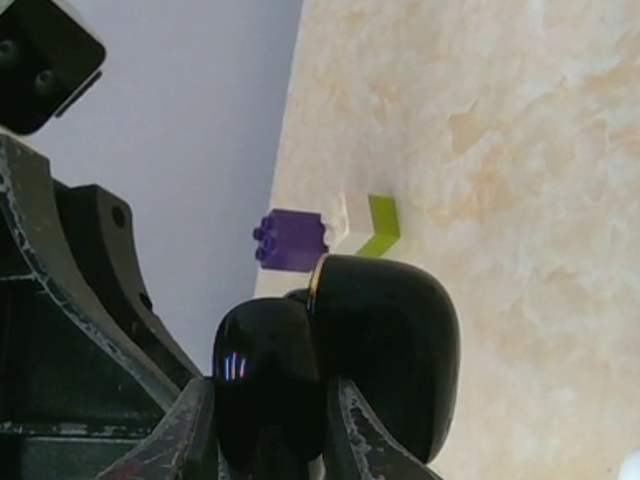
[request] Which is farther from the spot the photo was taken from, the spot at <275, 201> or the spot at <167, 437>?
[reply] spot at <275, 201>
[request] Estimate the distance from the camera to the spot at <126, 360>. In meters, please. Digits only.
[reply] 0.171
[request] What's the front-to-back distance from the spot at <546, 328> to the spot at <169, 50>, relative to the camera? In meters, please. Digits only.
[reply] 0.387
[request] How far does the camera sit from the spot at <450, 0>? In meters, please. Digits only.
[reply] 0.464
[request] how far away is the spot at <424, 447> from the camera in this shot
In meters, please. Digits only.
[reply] 0.151
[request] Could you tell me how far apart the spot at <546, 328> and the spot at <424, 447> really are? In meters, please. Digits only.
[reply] 0.215
